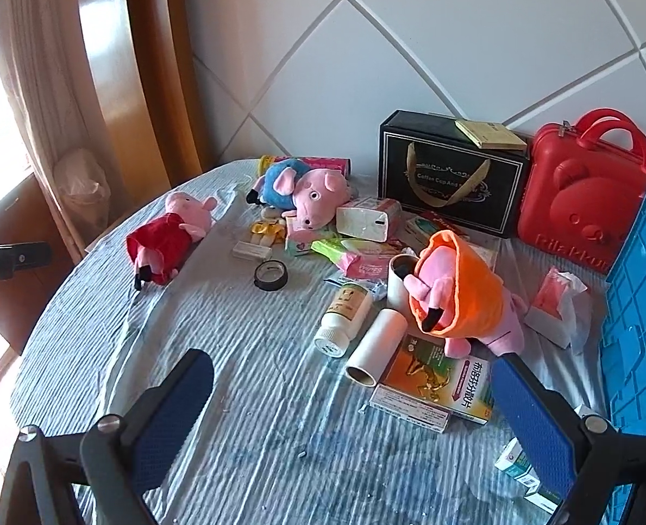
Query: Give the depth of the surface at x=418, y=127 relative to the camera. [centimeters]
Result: 55.9 cm
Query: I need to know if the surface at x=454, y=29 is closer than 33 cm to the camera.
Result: No
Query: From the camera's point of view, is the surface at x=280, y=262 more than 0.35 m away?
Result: Yes
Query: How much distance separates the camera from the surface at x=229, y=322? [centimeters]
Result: 50.7 cm
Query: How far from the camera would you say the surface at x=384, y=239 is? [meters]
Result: 0.541 m
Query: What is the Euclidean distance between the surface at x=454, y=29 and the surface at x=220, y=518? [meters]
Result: 0.852 m
